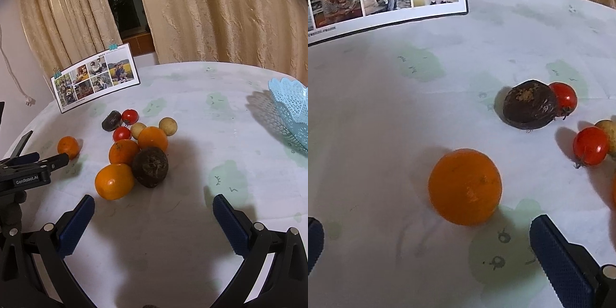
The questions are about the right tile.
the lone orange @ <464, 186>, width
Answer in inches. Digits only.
1.5

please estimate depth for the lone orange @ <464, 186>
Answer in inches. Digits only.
4.7

